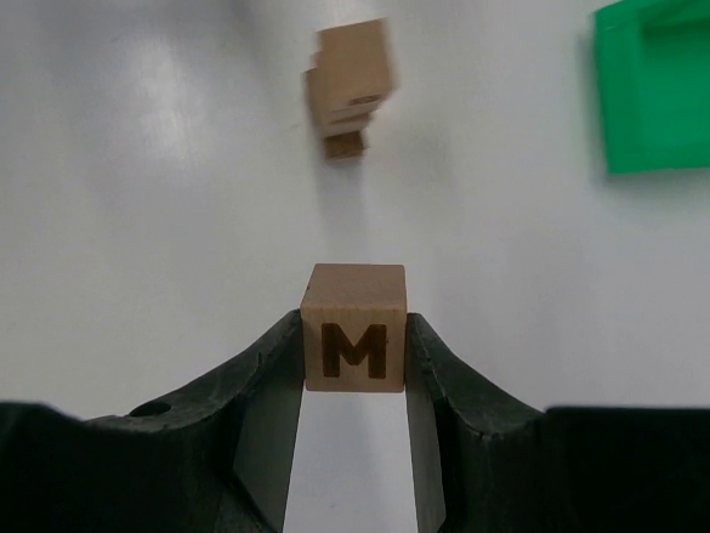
Is the camera closer to the spot at column 560, row 298 than to the spot at column 626, row 114? True or false?
Answer: false
i need the depth for the spot at column 465, row 274
Answer: 38.8 cm
How far is the spot at column 177, row 157 from where the picture was taken?
Answer: 36.3 cm
How far back from the lens is the spot at column 489, row 357?
Answer: 40.1 cm
From this vantage point, how far off is the spot at column 13, row 350?
Answer: 38.2 cm
Distance of the spot at column 556, row 228 from the lens?
Answer: 38.5 cm
how far apart the spot at column 13, row 350 and the spot at column 465, row 274
Answer: 36.3 cm
